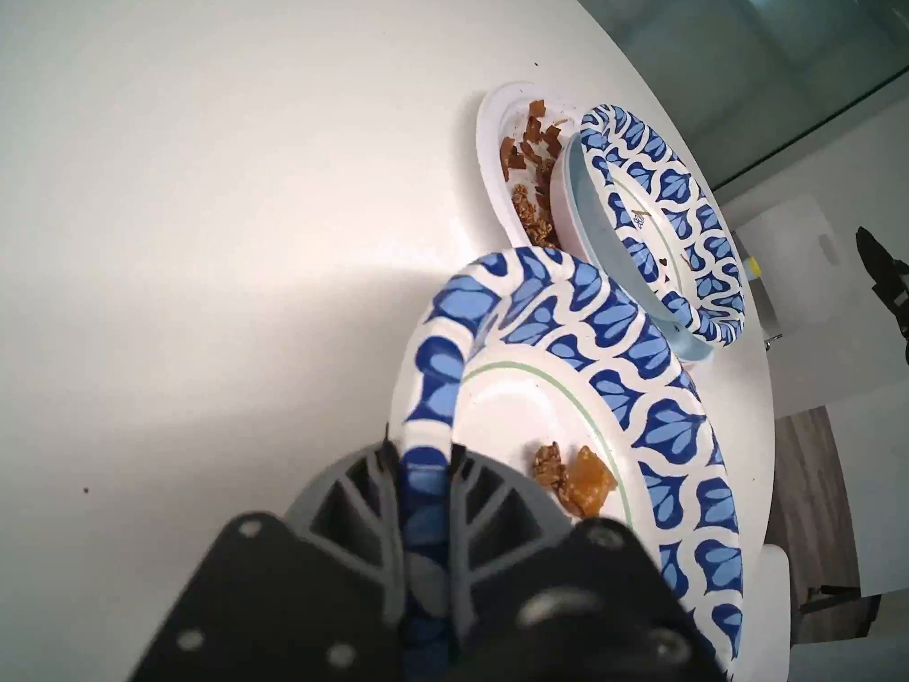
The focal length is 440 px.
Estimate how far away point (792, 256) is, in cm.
146.3
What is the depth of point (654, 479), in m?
0.196
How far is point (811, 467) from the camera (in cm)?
265.5
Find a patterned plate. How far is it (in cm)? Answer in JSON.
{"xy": [667, 226], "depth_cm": 35.1}
